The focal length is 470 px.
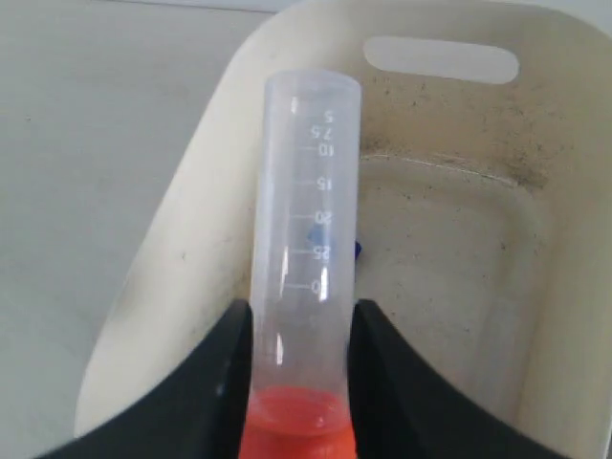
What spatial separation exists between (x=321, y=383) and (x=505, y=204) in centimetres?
22.2

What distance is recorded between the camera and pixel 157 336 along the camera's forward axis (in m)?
0.213

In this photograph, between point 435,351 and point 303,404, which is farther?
point 435,351

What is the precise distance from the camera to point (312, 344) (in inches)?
4.67

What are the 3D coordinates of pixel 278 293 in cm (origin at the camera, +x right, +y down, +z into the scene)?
(-0.7, 2.2, 12.2)

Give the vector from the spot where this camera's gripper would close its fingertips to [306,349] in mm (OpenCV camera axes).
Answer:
(1, 3, -2)

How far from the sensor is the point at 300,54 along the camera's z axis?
24.2 centimetres

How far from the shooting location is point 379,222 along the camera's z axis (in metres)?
0.320

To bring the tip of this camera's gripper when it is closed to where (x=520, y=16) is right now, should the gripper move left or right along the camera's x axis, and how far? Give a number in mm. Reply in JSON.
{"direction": "right", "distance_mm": 87}

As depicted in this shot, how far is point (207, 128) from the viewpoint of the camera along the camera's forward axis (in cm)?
21.6

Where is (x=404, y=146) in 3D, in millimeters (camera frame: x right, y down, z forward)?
(68, -42, 321)

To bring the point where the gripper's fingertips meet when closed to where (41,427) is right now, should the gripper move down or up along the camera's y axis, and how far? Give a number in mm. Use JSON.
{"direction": "down", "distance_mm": 127}

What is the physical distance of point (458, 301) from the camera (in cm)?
28.6

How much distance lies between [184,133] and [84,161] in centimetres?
10.2

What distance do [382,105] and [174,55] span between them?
245mm

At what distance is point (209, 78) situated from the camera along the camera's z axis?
41.7 centimetres

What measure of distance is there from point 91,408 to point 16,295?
0.866ft

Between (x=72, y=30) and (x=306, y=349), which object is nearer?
(x=306, y=349)

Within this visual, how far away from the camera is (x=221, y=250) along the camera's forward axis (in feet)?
0.805

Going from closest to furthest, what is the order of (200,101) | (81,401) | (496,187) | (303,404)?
(303,404)
(81,401)
(496,187)
(200,101)

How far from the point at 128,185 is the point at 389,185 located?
22.2 cm

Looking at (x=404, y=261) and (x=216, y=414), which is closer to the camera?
(x=216, y=414)

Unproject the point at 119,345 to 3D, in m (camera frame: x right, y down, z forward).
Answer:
(-0.077, 0.057, 0.197)

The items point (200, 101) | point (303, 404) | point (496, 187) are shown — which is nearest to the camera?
point (303, 404)

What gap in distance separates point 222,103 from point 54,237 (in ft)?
0.882

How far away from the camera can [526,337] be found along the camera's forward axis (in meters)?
0.268

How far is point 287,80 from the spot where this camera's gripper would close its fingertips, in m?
0.066
